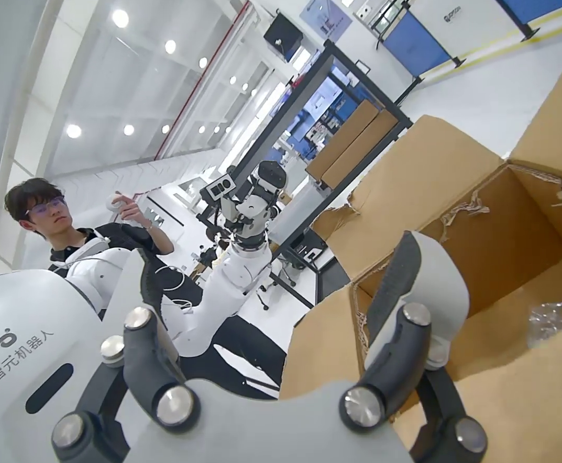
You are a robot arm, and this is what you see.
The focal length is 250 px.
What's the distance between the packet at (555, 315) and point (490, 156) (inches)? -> Estimated: 7.5 inches.
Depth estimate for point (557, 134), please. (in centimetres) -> 20.4 centimetres from the camera.
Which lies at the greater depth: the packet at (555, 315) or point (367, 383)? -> Farther: the packet at (555, 315)
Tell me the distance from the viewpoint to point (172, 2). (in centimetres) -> I'd say 346.6 centimetres.
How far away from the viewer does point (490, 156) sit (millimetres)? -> The camera is 277 millimetres from point (490, 156).
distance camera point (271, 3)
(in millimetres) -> Its depth is about 3156 millimetres.
